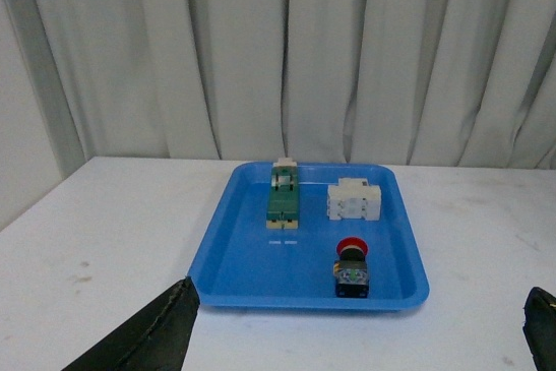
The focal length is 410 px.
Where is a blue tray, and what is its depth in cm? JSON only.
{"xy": [247, 265], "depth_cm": 50.4}
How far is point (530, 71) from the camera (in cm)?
63.8
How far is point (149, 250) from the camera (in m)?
0.53
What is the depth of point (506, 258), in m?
0.53
